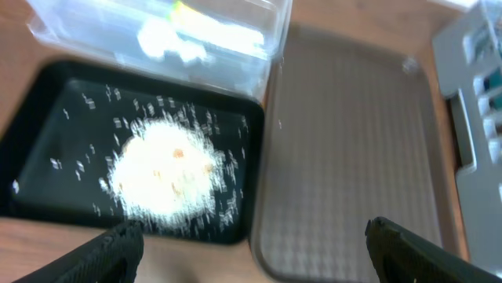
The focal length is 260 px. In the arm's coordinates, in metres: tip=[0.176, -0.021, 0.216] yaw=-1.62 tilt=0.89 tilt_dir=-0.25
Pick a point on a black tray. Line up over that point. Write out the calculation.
Black tray: at (45, 136)
Going straight down, the gripper lands at: (205, 245)
Gap right in the picture ~ -0.197 m
Gap up in the picture ~ 0.114 m
Picture right, in the arm's axes = (cos(yaw), sin(yaw)) = (cos(-1.62), sin(-1.62)) = (-0.049, -0.999)
Picture up, in the arm's axes = (-sin(yaw), cos(yaw)) = (0.999, -0.049)
Move = gap right * picture right + gap up * picture up = -0.197 * (-0.049, -0.999) + 0.114 * (0.999, -0.049) = (0.124, 0.191) m
New position = tip + move = (0.176, -0.021) + (0.124, 0.191) = (0.300, 0.170) m
Length of the move = sqrt(0.124**2 + 0.191**2) = 0.228 m
Already lined up (within 0.02 m)? 0.228 >= 0.02, so no
